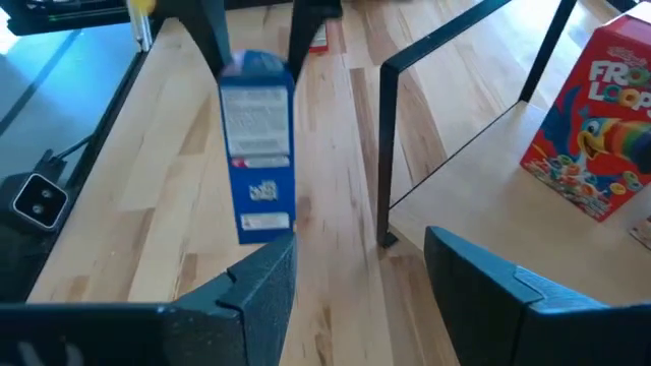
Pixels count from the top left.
Along the tool axis, the box at [588, 151] sits beyond the tool tip by 5.1 inches.
Relative to the jaws, the side-to-side position of the box at [588, 151] is 6.7 inches to the right.
